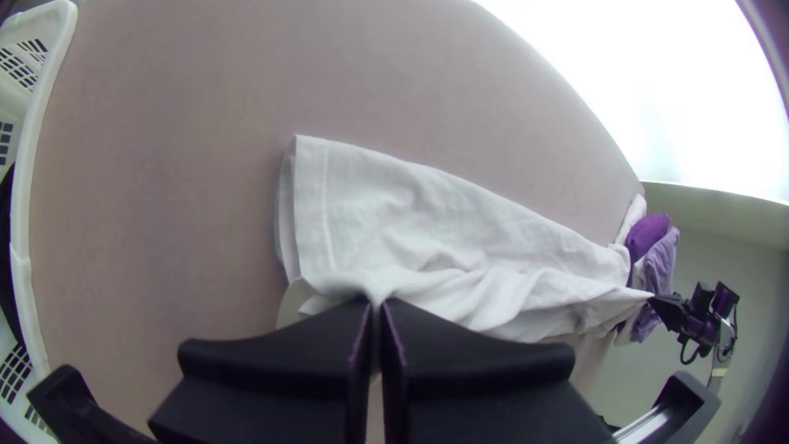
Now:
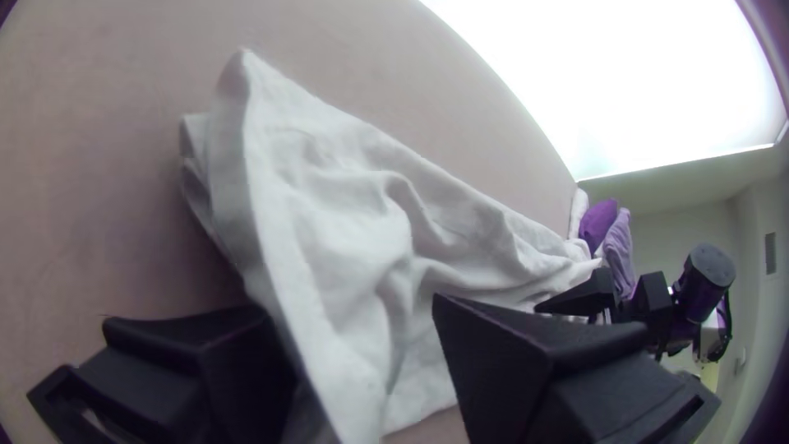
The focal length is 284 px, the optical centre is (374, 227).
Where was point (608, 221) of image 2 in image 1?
[656, 236]
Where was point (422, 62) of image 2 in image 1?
[480, 82]
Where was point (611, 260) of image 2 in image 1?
[647, 274]
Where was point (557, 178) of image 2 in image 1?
[618, 179]
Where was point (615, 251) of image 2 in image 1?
[654, 268]
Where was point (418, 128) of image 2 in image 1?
[464, 147]
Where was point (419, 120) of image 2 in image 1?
[467, 139]
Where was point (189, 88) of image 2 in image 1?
[294, 130]
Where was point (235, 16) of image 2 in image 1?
[321, 64]
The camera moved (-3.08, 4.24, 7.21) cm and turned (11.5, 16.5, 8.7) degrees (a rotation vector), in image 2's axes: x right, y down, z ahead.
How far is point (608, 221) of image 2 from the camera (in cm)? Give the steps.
Match in image 1: (656, 236)
Lens distortion: too large to triangulate
Depth ≈ 47.3 cm
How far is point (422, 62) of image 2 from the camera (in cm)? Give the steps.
Match in image 1: (480, 82)
Lens distortion: too large to triangulate
Depth ≈ 21.1 cm
